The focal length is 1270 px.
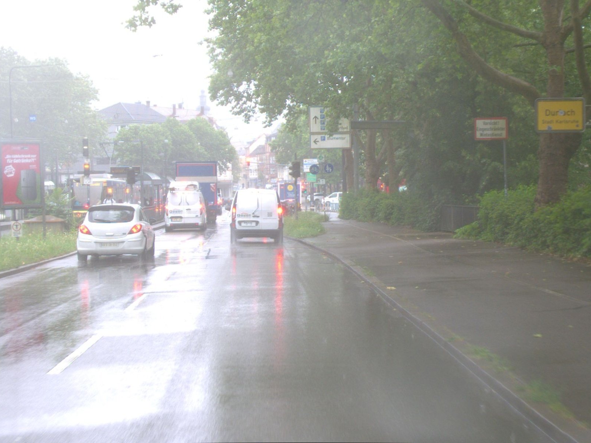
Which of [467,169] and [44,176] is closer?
[44,176]

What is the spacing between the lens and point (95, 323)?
101ft

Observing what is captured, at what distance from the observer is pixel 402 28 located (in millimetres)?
36336

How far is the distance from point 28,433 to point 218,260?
70.2m

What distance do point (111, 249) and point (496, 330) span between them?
60.2 feet

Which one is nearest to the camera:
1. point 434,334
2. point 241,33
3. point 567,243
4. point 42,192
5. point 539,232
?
point 434,334

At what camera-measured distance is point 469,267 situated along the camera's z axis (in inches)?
976

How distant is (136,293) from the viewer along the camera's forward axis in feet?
101

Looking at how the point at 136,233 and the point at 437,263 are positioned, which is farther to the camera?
the point at 136,233

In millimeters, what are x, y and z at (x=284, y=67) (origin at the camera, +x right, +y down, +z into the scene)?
(-381, -5499, 45300)

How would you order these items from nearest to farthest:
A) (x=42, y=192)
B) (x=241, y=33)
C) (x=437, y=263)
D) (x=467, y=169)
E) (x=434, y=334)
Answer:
(x=434, y=334) → (x=437, y=263) → (x=42, y=192) → (x=467, y=169) → (x=241, y=33)

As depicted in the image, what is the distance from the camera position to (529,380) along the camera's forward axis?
10.1m

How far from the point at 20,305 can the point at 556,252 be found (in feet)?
51.2

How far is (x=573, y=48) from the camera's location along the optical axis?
31106 mm

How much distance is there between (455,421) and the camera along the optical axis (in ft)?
28.7

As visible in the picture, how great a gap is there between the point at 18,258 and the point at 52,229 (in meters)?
11.0

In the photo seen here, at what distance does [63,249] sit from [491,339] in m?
21.7

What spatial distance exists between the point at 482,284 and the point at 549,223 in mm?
9328

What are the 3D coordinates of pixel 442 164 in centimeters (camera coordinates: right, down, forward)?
(524, -202, 4520)

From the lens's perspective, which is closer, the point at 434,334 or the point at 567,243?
the point at 434,334

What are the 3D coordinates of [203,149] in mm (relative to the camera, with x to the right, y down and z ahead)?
(-5674, -4422, 78082)

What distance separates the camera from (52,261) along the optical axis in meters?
29.4

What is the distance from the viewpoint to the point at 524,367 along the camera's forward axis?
1072 cm
